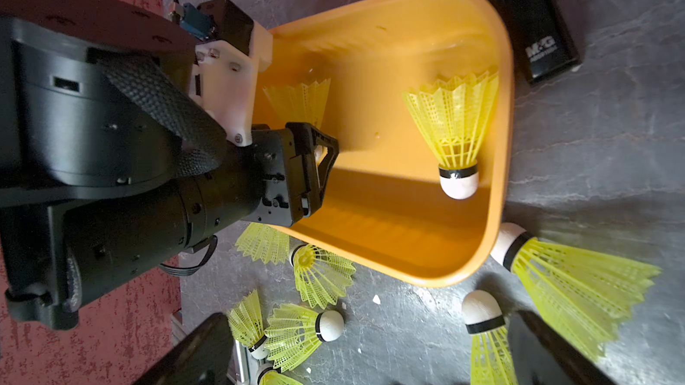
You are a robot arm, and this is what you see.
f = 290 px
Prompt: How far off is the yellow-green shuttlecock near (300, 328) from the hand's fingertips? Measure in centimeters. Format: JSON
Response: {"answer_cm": 25.3}

